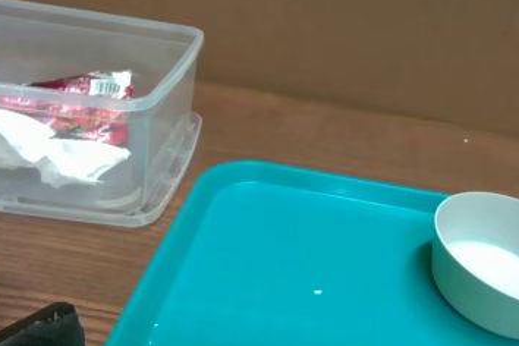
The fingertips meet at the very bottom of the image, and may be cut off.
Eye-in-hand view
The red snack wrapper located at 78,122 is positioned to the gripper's left.
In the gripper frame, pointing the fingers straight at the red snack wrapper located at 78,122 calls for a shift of 158 millimeters to the left and 45 millimeters down.
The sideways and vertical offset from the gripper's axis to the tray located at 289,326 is 14 millimeters to the left and 152 millimeters down.
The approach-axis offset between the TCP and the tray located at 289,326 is 152 millimeters.
